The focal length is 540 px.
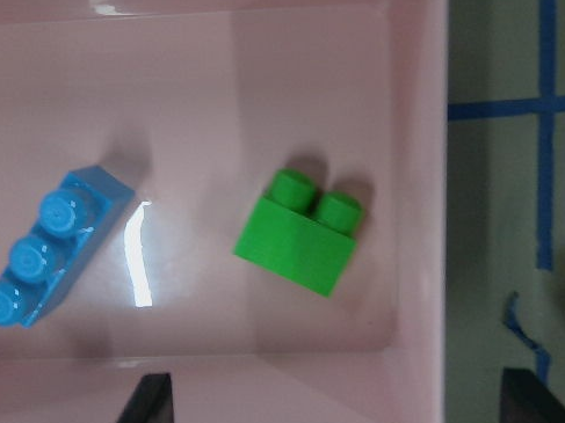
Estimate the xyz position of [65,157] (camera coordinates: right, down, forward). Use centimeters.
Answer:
(-13.5, -3.4, 33.8)

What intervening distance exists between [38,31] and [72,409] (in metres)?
0.224

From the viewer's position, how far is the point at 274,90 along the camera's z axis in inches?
12.69

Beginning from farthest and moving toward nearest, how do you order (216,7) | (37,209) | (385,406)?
(37,209), (216,7), (385,406)

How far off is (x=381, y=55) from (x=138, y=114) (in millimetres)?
151

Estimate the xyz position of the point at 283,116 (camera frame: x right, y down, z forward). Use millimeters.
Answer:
(1, -58, 325)

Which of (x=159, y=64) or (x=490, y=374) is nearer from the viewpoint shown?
(x=159, y=64)

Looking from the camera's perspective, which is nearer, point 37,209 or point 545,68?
point 545,68

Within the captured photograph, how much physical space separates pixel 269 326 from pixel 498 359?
149 millimetres

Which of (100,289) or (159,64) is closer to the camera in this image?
(159,64)

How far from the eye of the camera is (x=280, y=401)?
301mm

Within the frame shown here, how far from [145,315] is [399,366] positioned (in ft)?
0.536

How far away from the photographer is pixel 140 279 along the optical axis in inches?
13.78

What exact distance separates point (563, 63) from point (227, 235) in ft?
0.747

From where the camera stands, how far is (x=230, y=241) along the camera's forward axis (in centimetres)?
34.2

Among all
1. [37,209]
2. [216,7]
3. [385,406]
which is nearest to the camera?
[385,406]

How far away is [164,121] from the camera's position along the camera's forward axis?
330 millimetres

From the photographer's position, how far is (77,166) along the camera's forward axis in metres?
0.339

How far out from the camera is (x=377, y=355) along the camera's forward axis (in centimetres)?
34.4

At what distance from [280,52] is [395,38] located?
6.8 cm

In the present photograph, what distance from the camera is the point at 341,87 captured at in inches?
12.58

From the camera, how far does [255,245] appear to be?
1.013 feet

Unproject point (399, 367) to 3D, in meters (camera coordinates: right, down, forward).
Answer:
(0.069, 0.092, 0.317)
